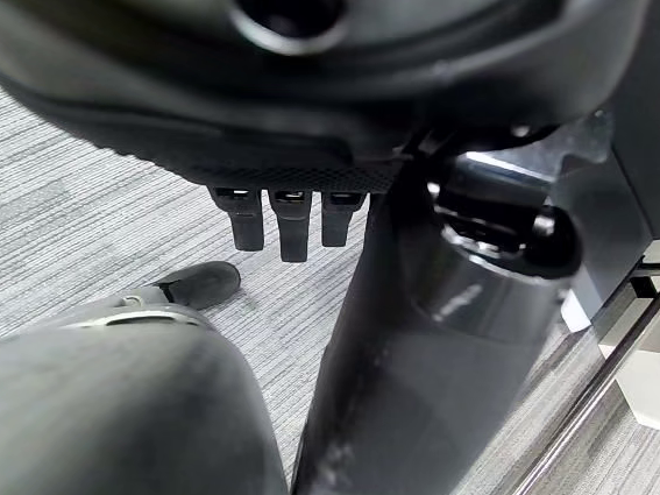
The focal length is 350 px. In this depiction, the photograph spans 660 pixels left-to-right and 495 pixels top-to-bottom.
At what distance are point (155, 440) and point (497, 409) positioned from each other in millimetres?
91

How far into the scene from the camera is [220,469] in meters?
0.11

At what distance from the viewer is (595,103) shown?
0.202ft

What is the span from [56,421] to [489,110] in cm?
12.5

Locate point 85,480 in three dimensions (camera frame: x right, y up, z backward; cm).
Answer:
(-5.5, -5.3, -7.9)

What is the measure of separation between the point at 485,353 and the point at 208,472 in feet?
0.29

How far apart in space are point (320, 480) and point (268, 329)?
555 millimetres

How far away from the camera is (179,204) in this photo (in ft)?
1.99

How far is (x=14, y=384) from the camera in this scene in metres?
0.11

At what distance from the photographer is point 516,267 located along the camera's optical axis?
2.45 inches

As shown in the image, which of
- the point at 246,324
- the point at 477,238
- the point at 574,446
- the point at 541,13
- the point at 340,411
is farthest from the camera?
the point at 574,446

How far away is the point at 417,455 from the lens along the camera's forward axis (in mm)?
86

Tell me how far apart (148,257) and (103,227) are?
0.08 meters

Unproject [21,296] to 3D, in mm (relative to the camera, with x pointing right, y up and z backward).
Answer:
(-459, -73, -530)

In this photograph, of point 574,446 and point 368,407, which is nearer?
point 368,407

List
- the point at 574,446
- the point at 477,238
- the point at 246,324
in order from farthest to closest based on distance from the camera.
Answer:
the point at 574,446
the point at 246,324
the point at 477,238

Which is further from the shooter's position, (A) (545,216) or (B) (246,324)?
(B) (246,324)

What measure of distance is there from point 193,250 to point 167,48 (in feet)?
1.95

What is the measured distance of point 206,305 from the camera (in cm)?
57.2

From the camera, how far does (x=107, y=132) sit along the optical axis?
0.07 metres

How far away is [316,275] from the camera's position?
0.68m

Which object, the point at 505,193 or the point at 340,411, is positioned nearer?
the point at 505,193

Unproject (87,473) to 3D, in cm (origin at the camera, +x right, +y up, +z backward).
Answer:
(-5.6, -5.2, -8.1)
